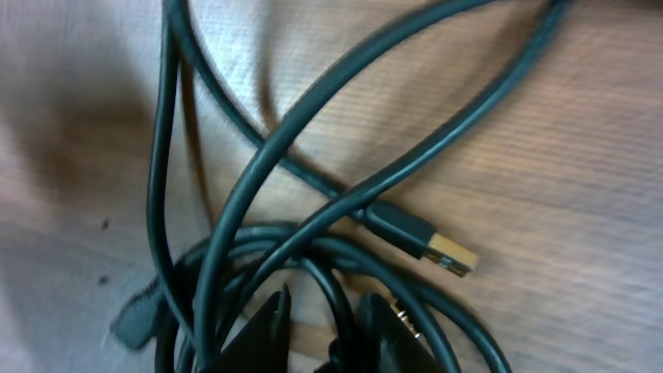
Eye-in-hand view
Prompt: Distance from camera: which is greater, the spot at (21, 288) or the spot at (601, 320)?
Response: spot at (21, 288)

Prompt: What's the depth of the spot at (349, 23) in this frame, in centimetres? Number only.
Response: 10.5

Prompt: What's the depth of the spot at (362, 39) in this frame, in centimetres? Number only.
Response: 10.4

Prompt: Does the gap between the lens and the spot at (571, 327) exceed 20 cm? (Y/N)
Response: N.

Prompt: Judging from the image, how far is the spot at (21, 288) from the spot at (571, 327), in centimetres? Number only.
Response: 21.4

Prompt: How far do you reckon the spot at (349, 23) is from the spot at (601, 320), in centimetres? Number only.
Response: 11.3

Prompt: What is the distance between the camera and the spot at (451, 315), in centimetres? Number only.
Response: 10.1

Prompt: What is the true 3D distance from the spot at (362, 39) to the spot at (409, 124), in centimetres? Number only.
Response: 3.0

